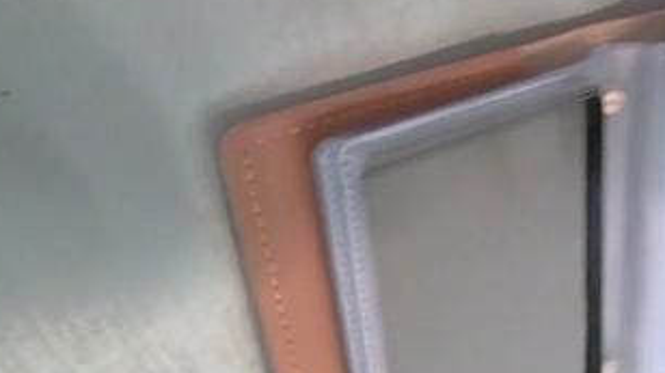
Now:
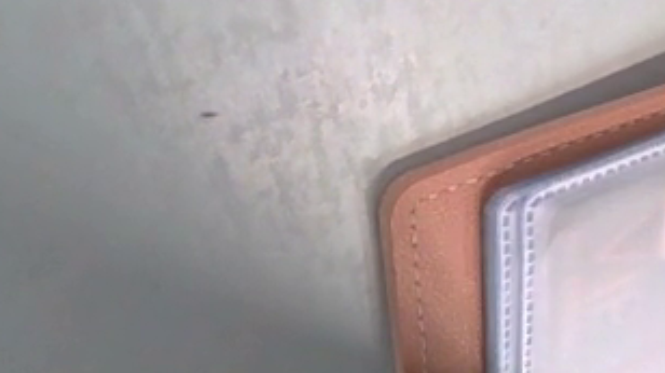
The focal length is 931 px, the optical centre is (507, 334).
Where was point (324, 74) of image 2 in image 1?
[99, 53]
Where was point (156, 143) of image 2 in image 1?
out of view
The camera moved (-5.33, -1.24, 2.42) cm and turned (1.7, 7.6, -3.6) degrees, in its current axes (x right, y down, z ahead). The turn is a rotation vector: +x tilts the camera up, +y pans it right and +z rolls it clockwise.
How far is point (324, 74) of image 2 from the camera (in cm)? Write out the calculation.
Match in image 1: (99, 53)
Lens distortion: small
With the camera's turn undone = (99, 53) rotated by (-1.7, -7.6, 3.6) degrees = (-34, 34)
Disparity in x = -34 - 324 = -358 px
Pixels from centre = -34 - 507 = -541 px
Depth = (focal length * move right - pixels from centre * move ahead) / disparity = (931 * (-5.33) - (-541) * 2.42) / (-358) = (-4962.23 - (-1309.22)) / (-358) = -3653.01 / (-358) = 10.2 cm
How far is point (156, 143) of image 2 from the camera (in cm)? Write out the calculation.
Match in image 1: out of view, so can't triangulate
Estimated depth ≈ 9.3 cm
